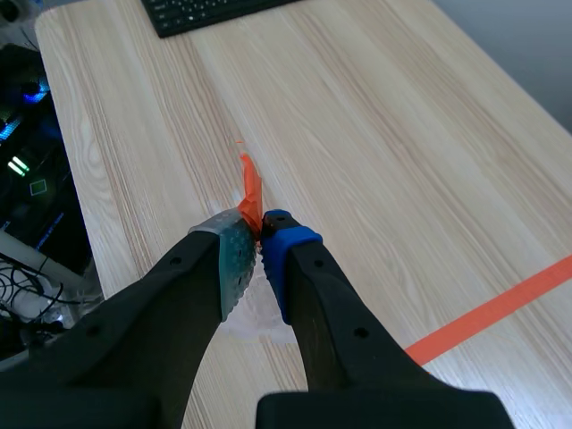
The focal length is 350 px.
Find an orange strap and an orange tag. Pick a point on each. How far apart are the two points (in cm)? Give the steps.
Orange strap: at (475, 321), depth ≈ 34.9 cm
Orange tag: at (251, 206), depth ≈ 12.7 cm
Difference in the image plane ≈ 22.9 cm
Depth difference = 34.9 - 12.7 = 22.2 cm
Distance = √(difference in the image plane² + depth difference²) = √(22.9² + 22.2²) = 31.9 cm
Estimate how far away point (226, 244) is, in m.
0.11
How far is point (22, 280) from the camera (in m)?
1.03
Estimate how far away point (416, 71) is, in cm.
49.9
